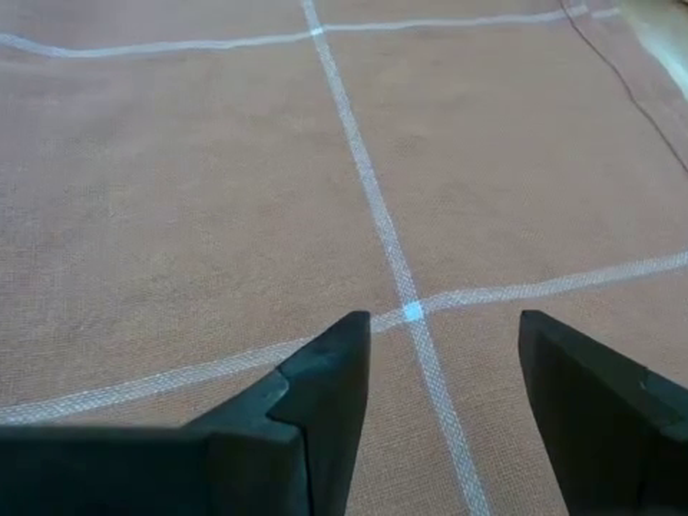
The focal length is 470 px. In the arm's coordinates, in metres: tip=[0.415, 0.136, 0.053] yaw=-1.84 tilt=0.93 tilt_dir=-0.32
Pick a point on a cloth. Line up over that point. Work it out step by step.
Cloth: at (440, 165)
Where the gripper would land: (427, 407)
Offset right in the image ≈ 0.009 m
Offset up in the image ≈ 0.114 m
Image right, in the arm's axes = (cos(yaw), sin(yaw)) = (cos(-1.84), sin(-1.84)) = (-0.266, -0.964)
Image up, in the arm's axes = (-sin(yaw), cos(yaw)) = (0.964, -0.266)
Move = offset right × image right + offset up × image up = 0.009 × (-0.266, -0.964) + 0.114 × (0.964, -0.266) = (0.108, -0.039) m
Target = tip + move = (0.415, 0.136) + (0.108, -0.039) = (0.523, 0.097) m
Length of the move = √(0.108² + (-0.039)²) = 0.115 m
Lined up before moving (within 0.02 m)? 0.115 ≥ 0.02, so no
